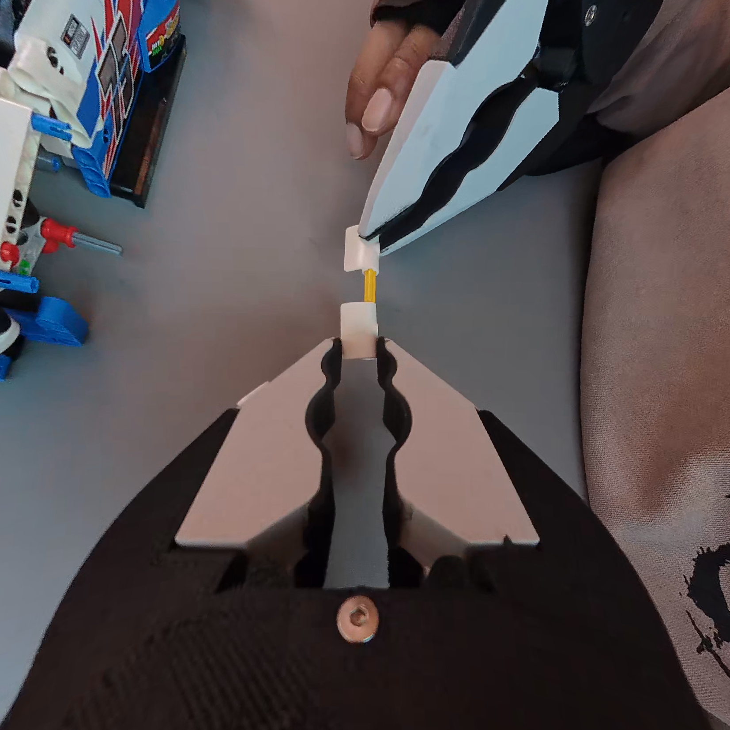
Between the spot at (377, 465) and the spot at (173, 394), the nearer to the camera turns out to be the spot at (173, 394).
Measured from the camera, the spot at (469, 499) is 7.1 cm away.
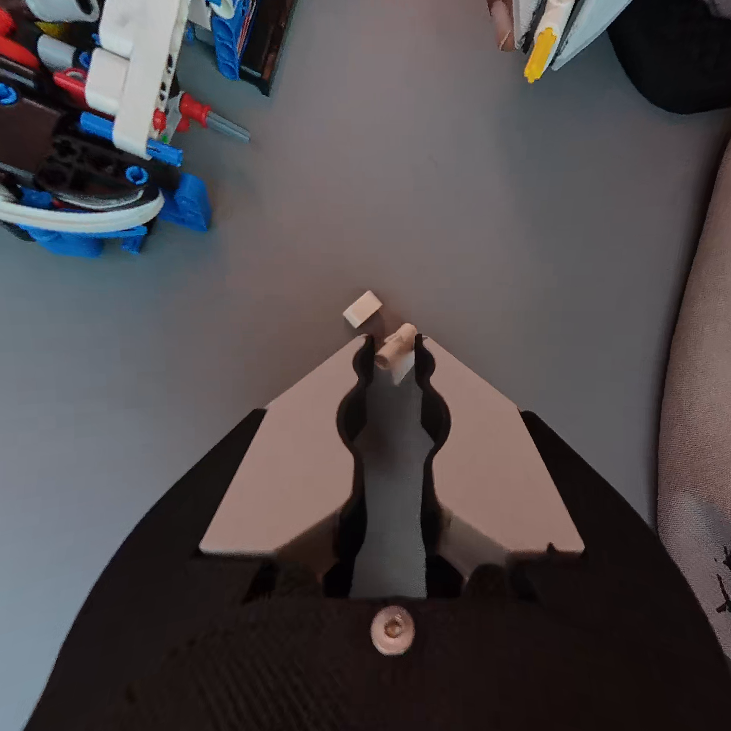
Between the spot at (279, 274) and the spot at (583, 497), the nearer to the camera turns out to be the spot at (583, 497).
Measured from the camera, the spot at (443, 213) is 17.5 cm away.
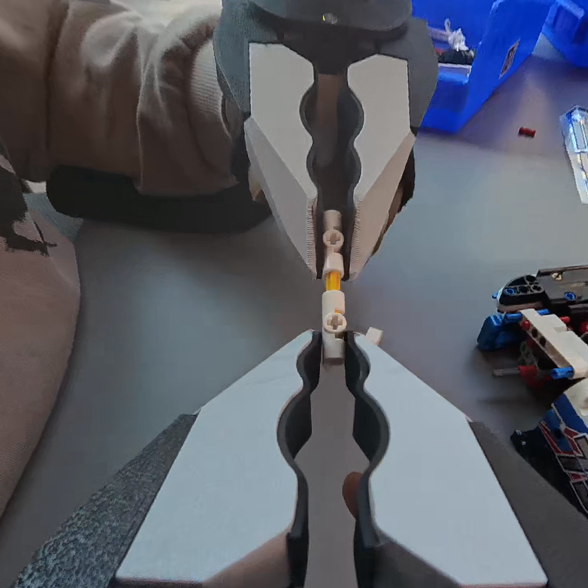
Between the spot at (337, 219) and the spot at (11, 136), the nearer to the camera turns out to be the spot at (337, 219).
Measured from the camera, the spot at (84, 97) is 32.8 cm away.
